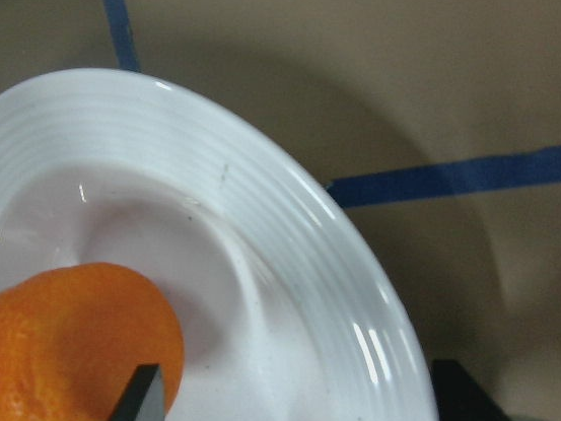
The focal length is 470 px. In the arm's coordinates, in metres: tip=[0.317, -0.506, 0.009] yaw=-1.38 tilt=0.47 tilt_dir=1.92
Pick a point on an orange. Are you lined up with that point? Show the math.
Orange: pixel (49, 354)
Spot straight below the gripper: (296, 372)
Error right in the image ≈ -0.055 m
Error up in the image ≈ 0.020 m
Image right, in the arm's axes = (cos(yaw), sin(yaw)) = (cos(-1.38), sin(-1.38)) = (0.190, -0.982)
Image up, in the arm's axes = (-sin(yaw), cos(yaw)) = (0.982, 0.190)
Move = error right × image right + error up × image up = -0.055 × (0.190, -0.982) + 0.020 × (0.982, 0.190) = (0.009, 0.058) m
Goal = tip + move = (0.317, -0.506) + (0.009, 0.058) = (0.326, -0.448) m
Length of the move = √(0.009² + 0.058²) = 0.059 m
Lined up (within 0.02 m)? 0.059 ≥ 0.02, so no
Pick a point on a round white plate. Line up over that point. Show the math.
Round white plate: pixel (87, 164)
Spot straight below the gripper: (296, 372)
Error right in the image ≈ -0.072 m
Error up in the image ≈ 0.071 m
Image right, in the arm's axes = (cos(yaw), sin(yaw)) = (cos(-1.38), sin(-1.38)) = (0.190, -0.982)
Image up, in the arm's axes = (-sin(yaw), cos(yaw)) = (0.982, 0.190)
Move = error right × image right + error up × image up = -0.072 × (0.190, -0.982) + 0.071 × (0.982, 0.190) = (0.056, 0.084) m
Goal = tip + move = (0.317, -0.506) + (0.056, 0.084) = (0.373, -0.422) m
Length of the move = √(0.056² + 0.084²) = 0.101 m
Already lined up (within 0.02 m)? 0.101 ≥ 0.02, so no
